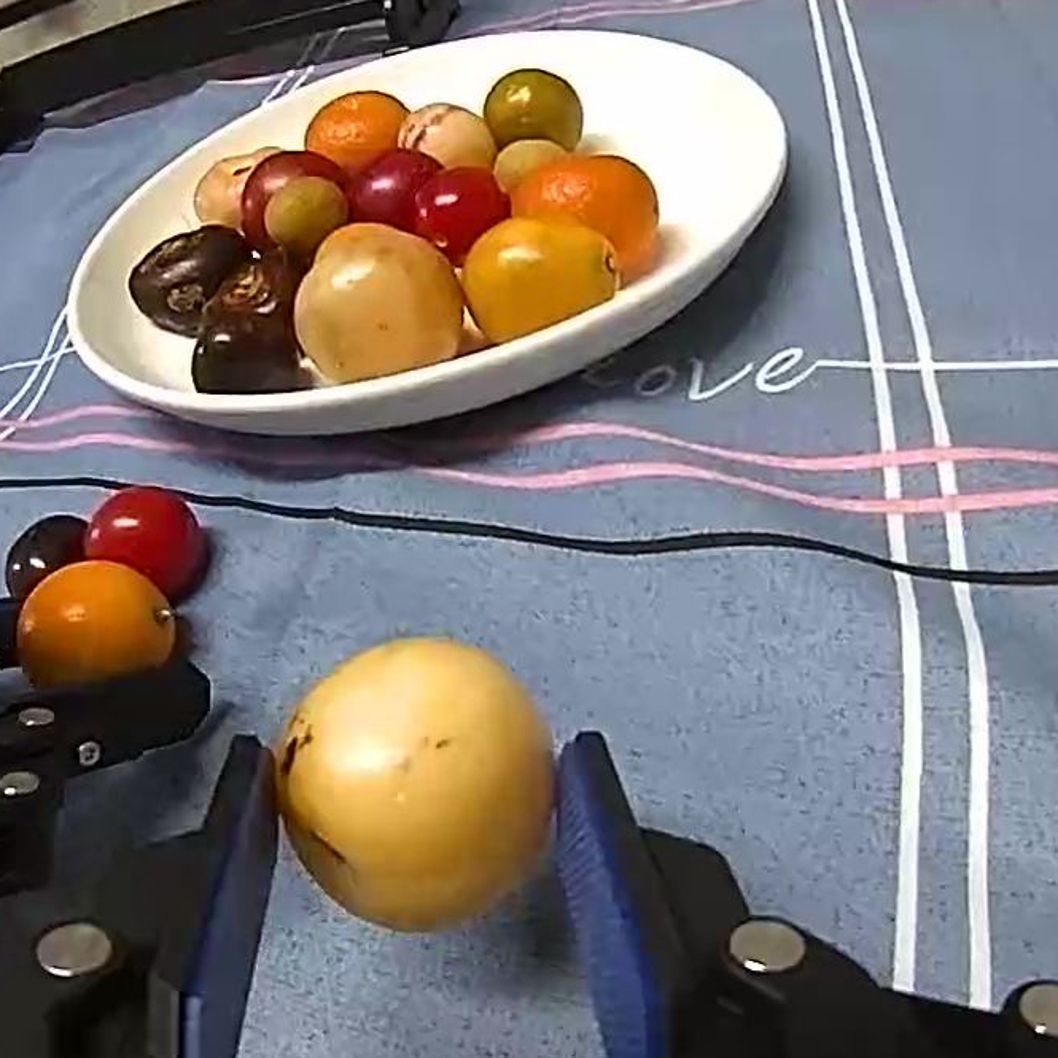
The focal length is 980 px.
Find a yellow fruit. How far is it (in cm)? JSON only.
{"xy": [416, 781], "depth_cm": 11.1}
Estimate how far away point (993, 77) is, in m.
0.308
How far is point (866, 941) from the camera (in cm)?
14.2
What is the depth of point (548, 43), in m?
0.384
